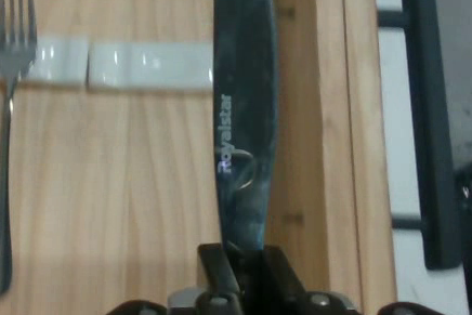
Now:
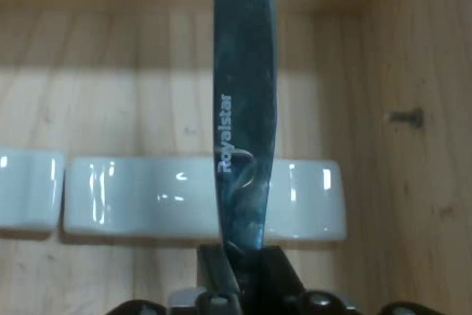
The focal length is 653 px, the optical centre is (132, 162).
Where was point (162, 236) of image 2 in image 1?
[147, 89]
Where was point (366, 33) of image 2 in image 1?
out of view
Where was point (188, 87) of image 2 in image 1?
[166, 2]
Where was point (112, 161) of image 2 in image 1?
[118, 46]
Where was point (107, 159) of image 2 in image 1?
[115, 44]
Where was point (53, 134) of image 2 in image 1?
[82, 29]
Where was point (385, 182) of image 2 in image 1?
[284, 59]
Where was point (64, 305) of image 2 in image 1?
[88, 129]
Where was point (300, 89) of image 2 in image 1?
hidden
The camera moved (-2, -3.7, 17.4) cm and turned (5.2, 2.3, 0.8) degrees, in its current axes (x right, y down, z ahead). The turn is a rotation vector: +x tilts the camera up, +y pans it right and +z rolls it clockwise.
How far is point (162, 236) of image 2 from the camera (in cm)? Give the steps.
Same point in image 1: (147, 89)
Lens distortion: small
Corrected for the turn = (147, 89) rotated by (-5.2, -2.3, -0.8) degrees = (120, 149)
Disparity in y = 149 - 236 = -87 px
Pixels from centre = 149 - 162 = -13 px
Depth = (focal length · move down - pixels from centre · move ahead) / disparity = (653 · (-3.7) - (-13) · 17.4) / (-87) = (-2416.1 - (-226.2)) / (-87) = -2189.9 / (-87) = 25.2 cm
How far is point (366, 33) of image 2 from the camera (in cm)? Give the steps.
Same point in image 1: out of view, so can't triangulate
Depth by eye ≈ 28.2 cm
